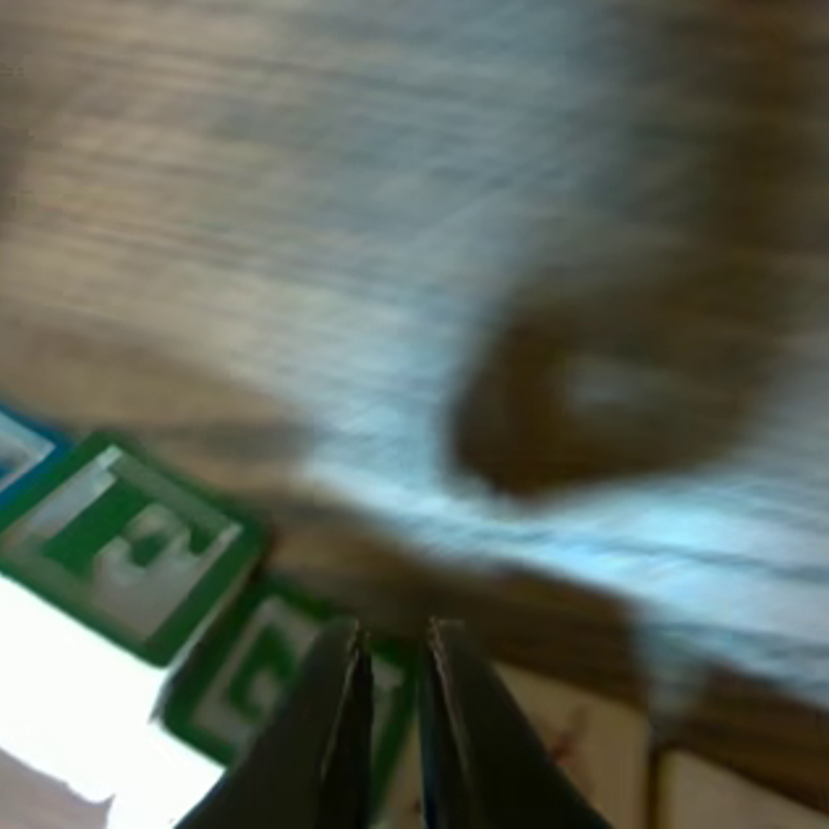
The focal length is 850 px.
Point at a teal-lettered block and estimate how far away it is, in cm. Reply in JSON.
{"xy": [111, 563], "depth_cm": 10.8}
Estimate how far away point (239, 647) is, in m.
0.114
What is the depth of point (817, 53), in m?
0.077
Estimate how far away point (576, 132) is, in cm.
8.6
